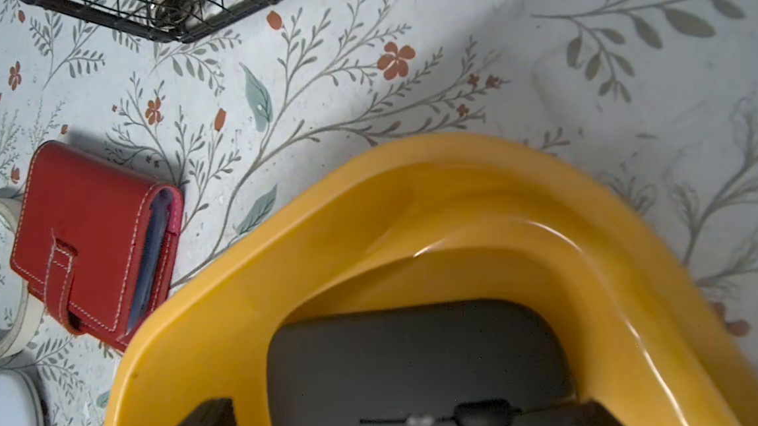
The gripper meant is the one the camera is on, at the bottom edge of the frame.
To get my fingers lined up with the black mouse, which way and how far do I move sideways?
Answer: right 4 millimetres
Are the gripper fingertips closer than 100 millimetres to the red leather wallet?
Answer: no
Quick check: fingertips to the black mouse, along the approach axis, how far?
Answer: 27 millimetres
